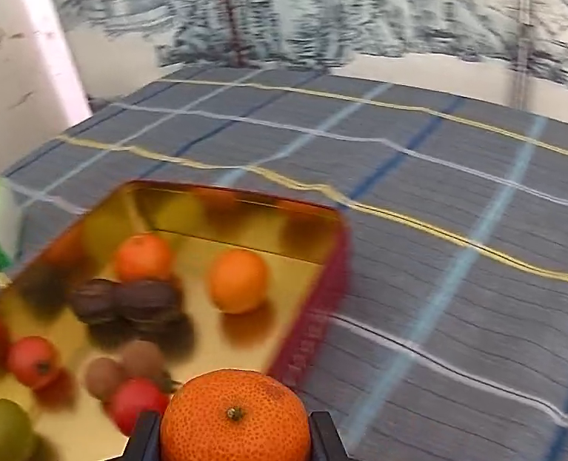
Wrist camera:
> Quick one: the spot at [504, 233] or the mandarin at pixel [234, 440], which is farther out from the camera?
The spot at [504, 233].
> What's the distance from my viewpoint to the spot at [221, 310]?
26.5 centimeters.
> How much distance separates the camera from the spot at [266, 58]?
79.5 centimeters.
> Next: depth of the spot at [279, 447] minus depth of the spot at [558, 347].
-13.6 centimeters.
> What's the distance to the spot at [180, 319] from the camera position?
27.8 centimeters.
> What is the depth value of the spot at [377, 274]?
29.4 centimeters.
